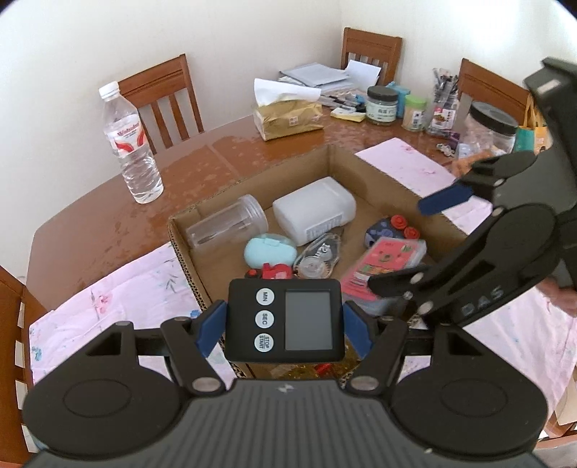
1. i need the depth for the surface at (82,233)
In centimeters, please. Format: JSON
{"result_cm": 40.4}
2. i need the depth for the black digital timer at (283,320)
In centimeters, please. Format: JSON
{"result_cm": 14.3}
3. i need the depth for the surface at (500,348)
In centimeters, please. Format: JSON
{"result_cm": 21.8}
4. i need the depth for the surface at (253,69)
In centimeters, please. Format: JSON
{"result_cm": 114.1}
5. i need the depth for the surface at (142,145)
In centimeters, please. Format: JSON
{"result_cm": 37.0}
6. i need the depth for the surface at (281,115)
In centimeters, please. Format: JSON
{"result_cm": 49.5}
